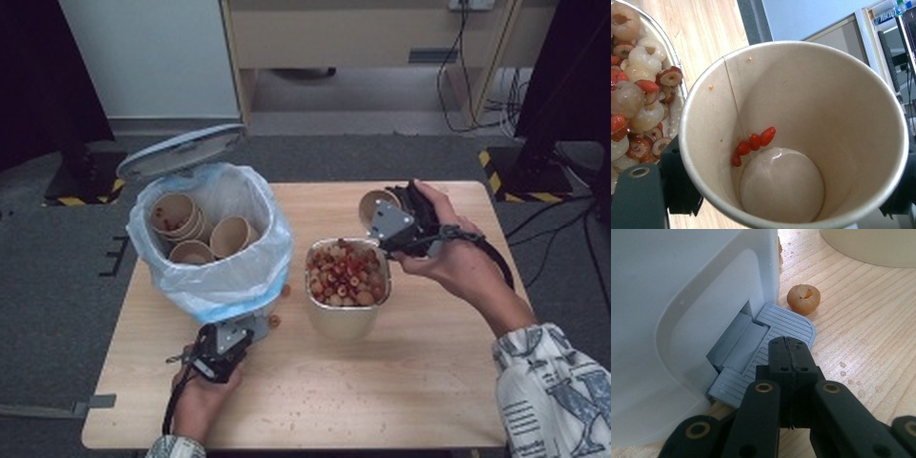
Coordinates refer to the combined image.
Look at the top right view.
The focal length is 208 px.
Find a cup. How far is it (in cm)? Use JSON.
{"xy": [828, 104], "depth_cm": 10.5}
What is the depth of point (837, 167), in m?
0.11
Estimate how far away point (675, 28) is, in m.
0.33
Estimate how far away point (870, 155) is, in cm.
8.1
